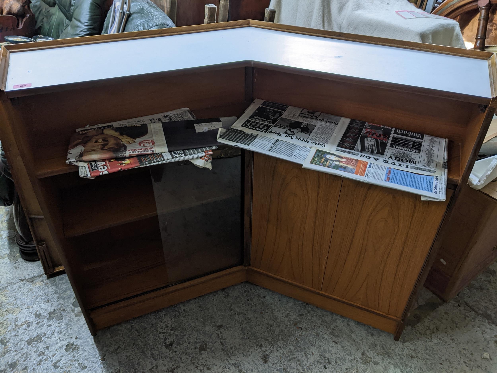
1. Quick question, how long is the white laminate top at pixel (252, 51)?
~1.38 meters
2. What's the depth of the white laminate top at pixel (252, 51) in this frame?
~1.43 meters
